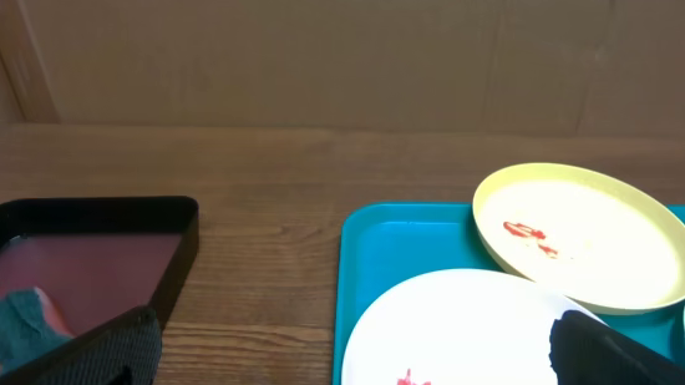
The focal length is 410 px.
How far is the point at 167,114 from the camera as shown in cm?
64.1

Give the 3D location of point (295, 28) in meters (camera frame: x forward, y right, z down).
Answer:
(0.561, -0.064, -0.229)

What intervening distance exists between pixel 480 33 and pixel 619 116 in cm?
25.4

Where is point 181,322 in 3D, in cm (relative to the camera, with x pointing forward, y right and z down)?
(30.8, -12.1, 9.7)

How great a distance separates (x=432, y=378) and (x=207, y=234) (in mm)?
247

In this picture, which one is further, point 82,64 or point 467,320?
point 82,64

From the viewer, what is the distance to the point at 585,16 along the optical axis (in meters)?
0.52

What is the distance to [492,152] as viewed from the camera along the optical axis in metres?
0.55

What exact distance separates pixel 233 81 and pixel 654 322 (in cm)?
56.9

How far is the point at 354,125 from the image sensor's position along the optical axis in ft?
2.05

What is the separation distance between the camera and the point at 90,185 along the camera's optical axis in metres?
0.48

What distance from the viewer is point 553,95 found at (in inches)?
22.75

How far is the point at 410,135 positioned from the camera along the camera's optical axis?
59.6cm

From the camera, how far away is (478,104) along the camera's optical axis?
1.944ft

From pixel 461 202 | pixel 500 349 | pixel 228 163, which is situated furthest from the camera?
pixel 228 163

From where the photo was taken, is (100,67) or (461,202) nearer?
(461,202)

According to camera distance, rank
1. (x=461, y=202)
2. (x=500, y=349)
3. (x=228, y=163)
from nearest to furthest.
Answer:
(x=500, y=349) → (x=461, y=202) → (x=228, y=163)

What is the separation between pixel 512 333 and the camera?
0.932ft

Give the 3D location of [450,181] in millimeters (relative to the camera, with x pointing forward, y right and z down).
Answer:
(483, 130, -14)

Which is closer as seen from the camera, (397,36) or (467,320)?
(467,320)

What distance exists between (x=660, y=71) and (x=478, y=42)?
26.6 cm

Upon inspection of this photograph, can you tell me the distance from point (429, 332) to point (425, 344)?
10mm

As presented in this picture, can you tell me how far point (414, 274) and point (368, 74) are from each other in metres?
0.34
